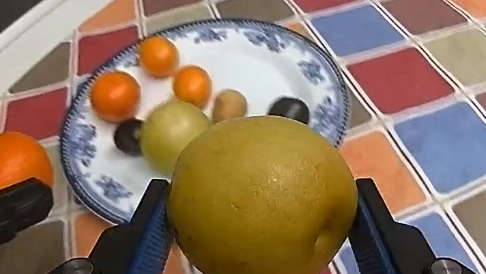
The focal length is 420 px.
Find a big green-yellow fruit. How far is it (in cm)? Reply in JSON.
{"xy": [263, 195], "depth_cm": 9.2}
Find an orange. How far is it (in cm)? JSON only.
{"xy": [9, 158], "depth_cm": 14.1}
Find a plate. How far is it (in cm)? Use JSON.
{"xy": [260, 59], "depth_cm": 35.4}
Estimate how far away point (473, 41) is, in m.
0.35
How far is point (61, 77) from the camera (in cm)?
37.9
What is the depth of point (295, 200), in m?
0.09
